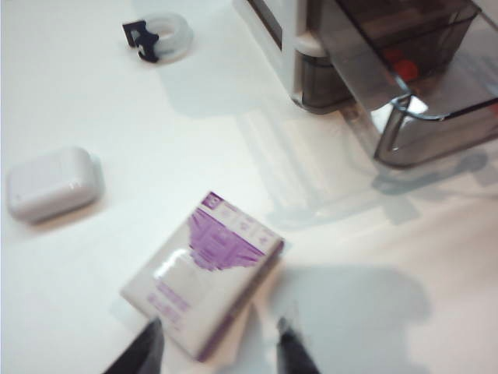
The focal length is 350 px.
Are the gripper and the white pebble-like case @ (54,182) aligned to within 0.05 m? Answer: no
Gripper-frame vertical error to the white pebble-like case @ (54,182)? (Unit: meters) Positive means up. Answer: -0.028
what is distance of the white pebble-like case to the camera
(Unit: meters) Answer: 0.228
